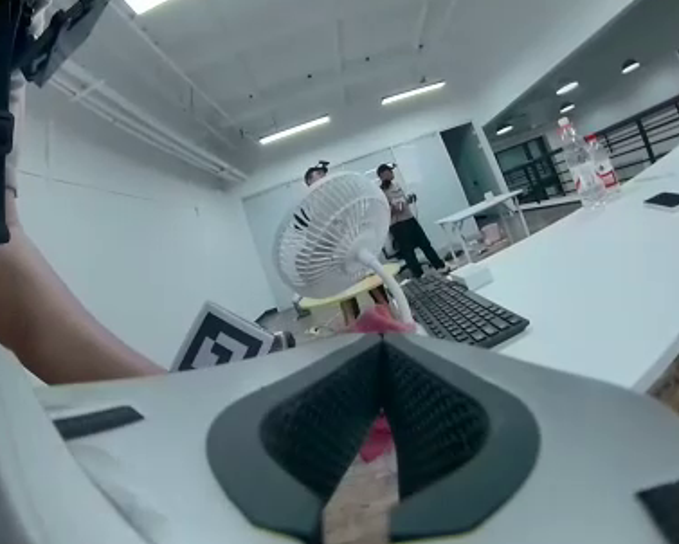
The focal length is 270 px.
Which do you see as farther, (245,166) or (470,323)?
(245,166)

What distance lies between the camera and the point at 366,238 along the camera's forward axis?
277 millimetres

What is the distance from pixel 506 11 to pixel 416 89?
6.249ft

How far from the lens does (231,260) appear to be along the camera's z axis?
14.464 feet

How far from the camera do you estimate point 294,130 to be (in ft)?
12.222

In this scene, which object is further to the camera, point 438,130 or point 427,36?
point 438,130

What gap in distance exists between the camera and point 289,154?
4.855 m

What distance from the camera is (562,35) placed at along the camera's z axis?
178.2 centimetres

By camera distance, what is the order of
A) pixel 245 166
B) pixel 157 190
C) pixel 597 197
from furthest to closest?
pixel 245 166, pixel 157 190, pixel 597 197

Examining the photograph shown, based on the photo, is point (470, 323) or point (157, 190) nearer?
point (470, 323)

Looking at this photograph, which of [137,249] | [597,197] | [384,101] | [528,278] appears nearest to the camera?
[528,278]

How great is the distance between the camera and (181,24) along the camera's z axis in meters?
1.891

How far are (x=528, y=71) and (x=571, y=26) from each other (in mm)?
1057

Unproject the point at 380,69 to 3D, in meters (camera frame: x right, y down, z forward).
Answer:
(0.619, -3.342, 3.628)

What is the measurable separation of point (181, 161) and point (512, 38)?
5456 millimetres

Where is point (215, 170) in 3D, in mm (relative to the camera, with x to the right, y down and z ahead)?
(-2025, -1509, 3982)

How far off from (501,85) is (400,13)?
2224 mm

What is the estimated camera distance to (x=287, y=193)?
4.975 meters

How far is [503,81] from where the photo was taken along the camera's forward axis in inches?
127.96

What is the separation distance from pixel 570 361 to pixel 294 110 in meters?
5.324

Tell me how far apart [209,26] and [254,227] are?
3543mm

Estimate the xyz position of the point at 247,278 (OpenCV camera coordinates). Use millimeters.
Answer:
(-1576, 144, 4745)

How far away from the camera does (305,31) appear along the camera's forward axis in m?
2.533
